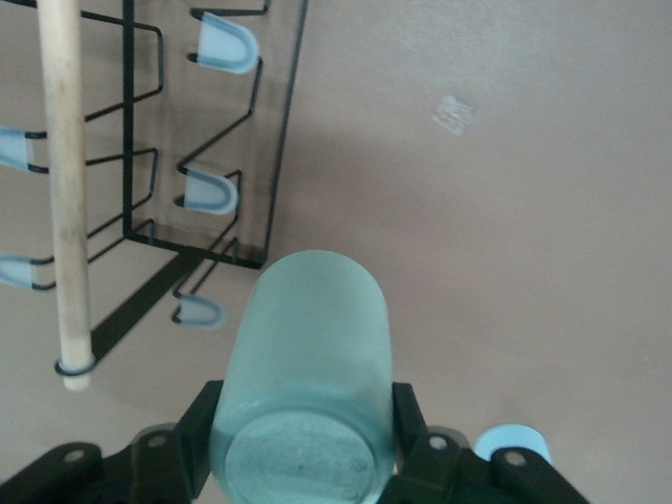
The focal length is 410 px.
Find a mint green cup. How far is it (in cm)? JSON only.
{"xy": [301, 435], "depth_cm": 11.9}
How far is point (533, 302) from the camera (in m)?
0.372
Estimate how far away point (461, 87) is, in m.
0.305
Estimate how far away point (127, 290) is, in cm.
40.2
